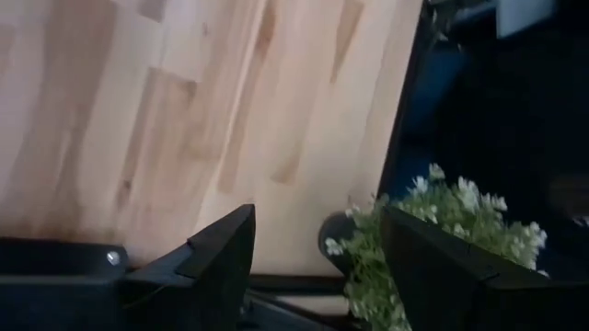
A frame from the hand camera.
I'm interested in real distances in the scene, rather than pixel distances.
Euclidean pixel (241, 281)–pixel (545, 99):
75 centimetres
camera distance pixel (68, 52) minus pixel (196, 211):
-7 centimetres
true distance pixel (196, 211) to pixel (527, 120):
69 centimetres
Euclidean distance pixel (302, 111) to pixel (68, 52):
23 centimetres
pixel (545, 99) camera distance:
60 centimetres
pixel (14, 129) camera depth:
23 centimetres
